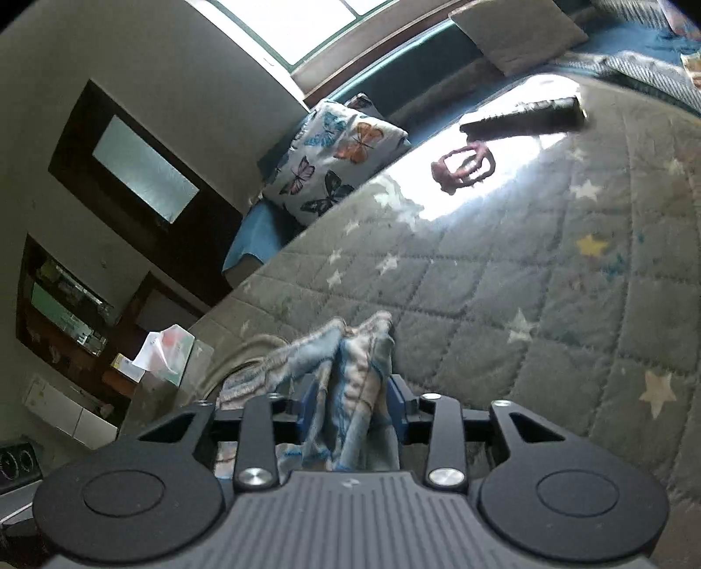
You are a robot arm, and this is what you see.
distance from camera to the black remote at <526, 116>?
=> 11.0 in
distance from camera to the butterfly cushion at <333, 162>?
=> 53.4 in
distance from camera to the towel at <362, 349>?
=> 7.1 in
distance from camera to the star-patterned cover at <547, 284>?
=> 7.2 in
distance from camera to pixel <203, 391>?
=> 17.0 in
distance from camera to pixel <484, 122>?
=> 13.0 in
